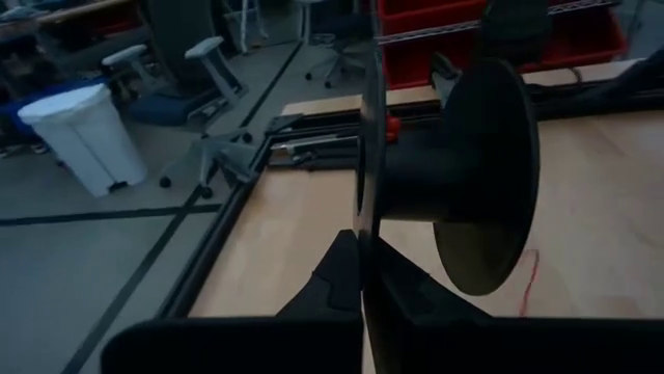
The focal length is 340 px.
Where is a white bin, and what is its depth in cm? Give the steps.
Location: (73, 117)
Edge pixels: (60, 95), (107, 193)
Apparent size = √((107 - 60)² + (193 - 95)²) = 109 px
Real size ≈ 63.0 cm
Distance = focal length · real size / apparent size = 340 · 63.0 / 109 = 196.5 cm
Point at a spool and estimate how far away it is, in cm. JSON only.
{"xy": [452, 178], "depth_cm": 10.6}
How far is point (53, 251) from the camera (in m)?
1.76
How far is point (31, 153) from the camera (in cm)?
298.8
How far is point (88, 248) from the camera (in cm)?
172.6
